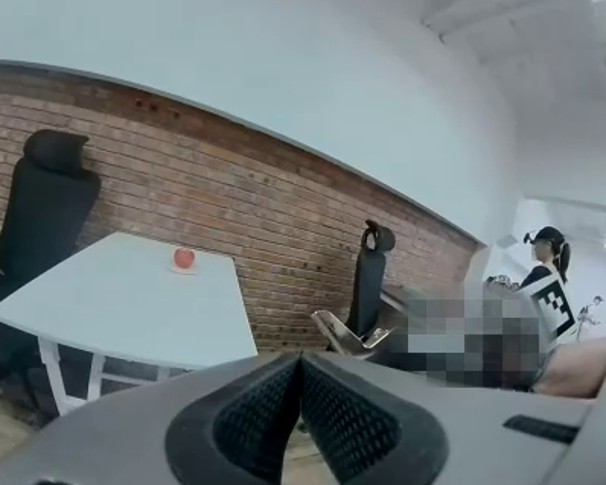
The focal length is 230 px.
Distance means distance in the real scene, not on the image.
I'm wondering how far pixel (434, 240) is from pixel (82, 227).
252.7 centimetres
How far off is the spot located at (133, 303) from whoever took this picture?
51.1 centimetres
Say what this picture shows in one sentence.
It shows a gripper's view of a brick-walled room with a white table holding a red, round object, black chairs and a person in a cap on the right.
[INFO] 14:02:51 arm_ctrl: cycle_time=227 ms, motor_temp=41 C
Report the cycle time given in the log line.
The cycle time is 227 ms.
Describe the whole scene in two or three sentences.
A wide, tilted view shows a room with a brick wall below a plain white upper wall. A white table with a red, apple-like object on it stands on the left, near a black high-backed chair, and another black chair stands further right. On the right are a person in a dark cap and a black-and-white patterned marker, and the dark gripper fingers are at the bottom.
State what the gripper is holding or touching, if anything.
The gripper doesn't appear to be holding anything.
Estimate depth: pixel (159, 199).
101.1 centimetres
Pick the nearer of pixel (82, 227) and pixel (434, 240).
pixel (82, 227)
